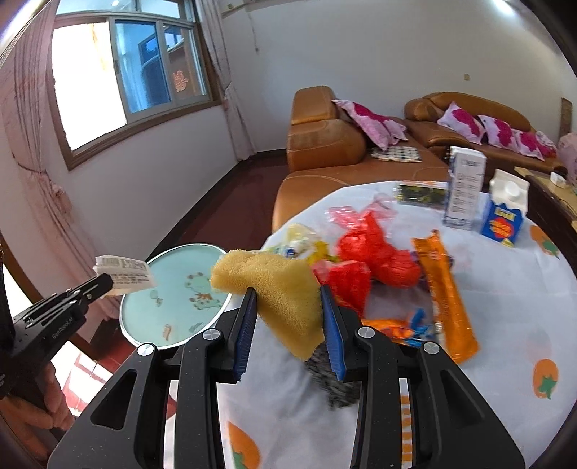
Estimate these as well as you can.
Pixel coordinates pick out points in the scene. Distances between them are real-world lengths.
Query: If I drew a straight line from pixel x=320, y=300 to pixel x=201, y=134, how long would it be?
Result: 2.11 meters
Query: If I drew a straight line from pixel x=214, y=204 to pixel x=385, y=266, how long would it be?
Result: 1.98 meters
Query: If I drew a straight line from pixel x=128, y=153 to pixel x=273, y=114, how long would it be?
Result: 1.78 meters
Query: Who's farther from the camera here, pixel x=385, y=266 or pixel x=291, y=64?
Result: Pixel x=291, y=64
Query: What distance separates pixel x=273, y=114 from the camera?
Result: 2.34 meters
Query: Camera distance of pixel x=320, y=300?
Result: 0.11 meters
